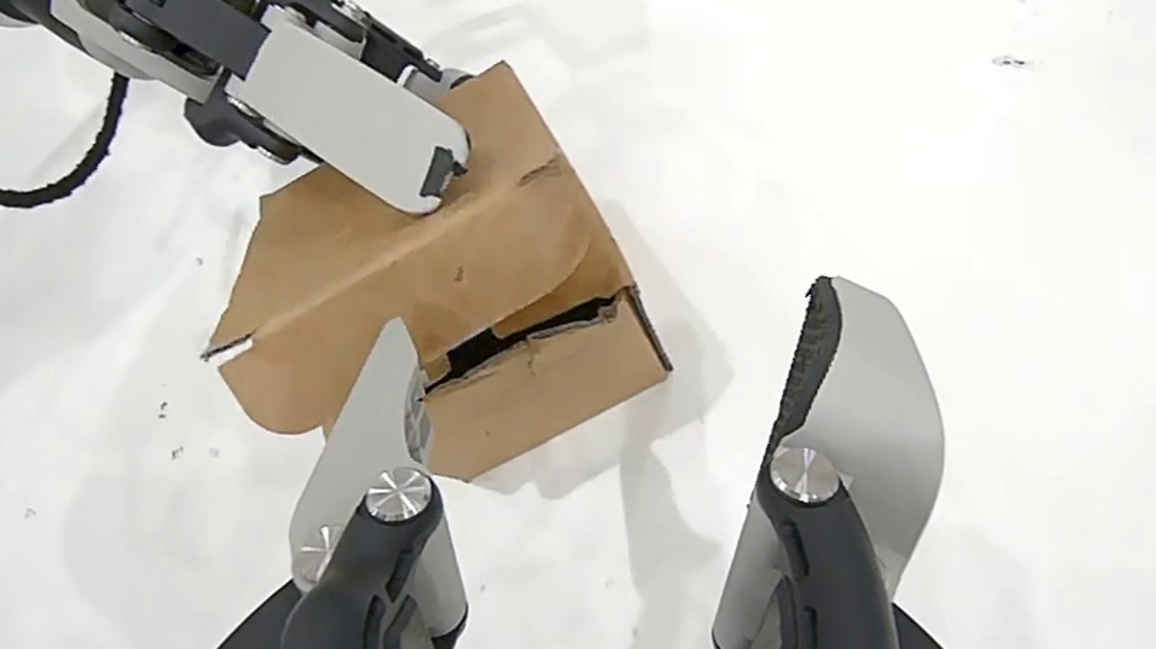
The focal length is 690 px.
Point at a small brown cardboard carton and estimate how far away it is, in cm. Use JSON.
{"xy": [517, 299], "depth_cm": 17.0}
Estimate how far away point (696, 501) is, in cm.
22.0
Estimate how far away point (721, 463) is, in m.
0.22
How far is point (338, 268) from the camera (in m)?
0.17
